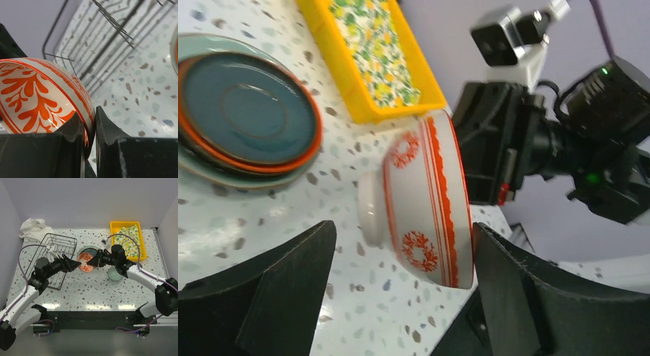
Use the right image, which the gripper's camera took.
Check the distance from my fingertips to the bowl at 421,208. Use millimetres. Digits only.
18
